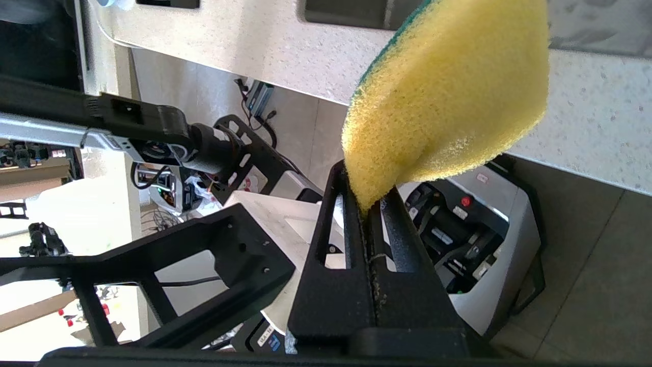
What's the range from the camera to the surface at (114, 140)?
The surface at (114, 140) sits about 45.0 centimetres away.
Tell me the distance from the viewpoint to the surface at (313, 76).
The surface at (313, 76) sits about 48.3 centimetres away.
Compute the depth of the surface at (211, 100) in camera coordinates.
The surface at (211, 100) sits about 220.1 centimetres away.
I'd like the distance from the camera to the surface at (130, 133).
About 45.4 centimetres from the camera.
